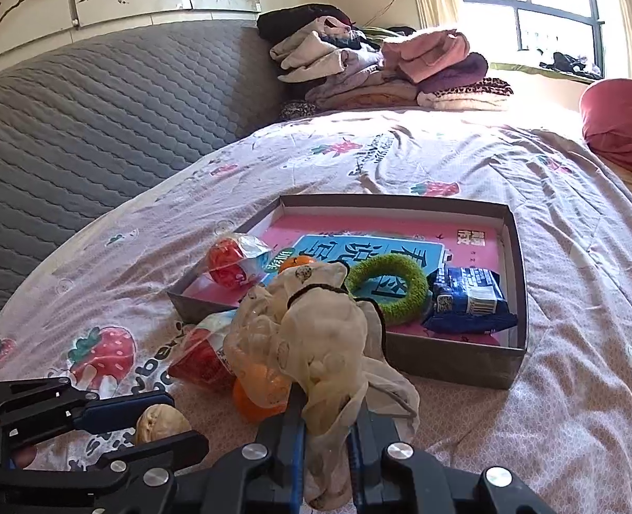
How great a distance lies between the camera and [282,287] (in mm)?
134

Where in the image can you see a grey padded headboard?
[44, 139]

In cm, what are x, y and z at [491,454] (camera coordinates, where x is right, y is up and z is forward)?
(9.8, -10.6, 13.4)

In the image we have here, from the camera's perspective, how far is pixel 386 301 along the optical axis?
0.848ft

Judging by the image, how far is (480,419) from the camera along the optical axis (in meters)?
0.155

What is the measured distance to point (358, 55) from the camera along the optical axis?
118.0 cm

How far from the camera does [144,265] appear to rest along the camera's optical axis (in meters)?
0.411

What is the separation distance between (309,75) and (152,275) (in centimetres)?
115.7

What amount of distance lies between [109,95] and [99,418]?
0.944 m

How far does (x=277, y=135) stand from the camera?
3.012 feet

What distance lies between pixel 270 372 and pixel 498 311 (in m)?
0.163

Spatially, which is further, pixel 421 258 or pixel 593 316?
pixel 421 258

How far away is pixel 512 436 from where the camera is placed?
138 millimetres

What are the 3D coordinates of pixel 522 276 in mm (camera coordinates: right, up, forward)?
(158, -10, 211)

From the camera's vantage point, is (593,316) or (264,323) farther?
(593,316)

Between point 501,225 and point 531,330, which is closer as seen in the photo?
point 531,330

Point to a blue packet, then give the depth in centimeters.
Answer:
[468,302], 19.8 centimeters

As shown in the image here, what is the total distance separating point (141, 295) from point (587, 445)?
1.496ft

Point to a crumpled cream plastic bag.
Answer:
(326,338)

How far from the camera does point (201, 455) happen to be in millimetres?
126
